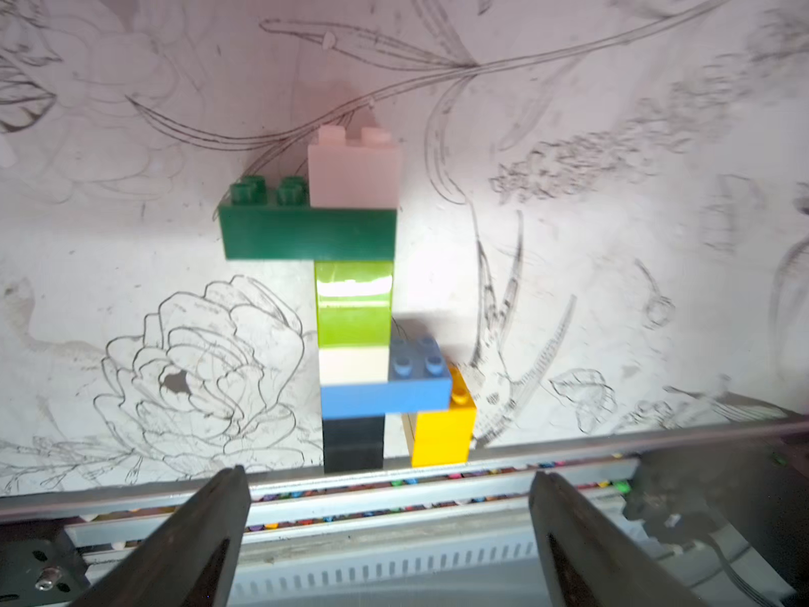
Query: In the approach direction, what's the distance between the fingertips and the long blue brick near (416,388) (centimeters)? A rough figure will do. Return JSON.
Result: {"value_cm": 7}
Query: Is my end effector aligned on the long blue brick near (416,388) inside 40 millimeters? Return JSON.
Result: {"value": true}
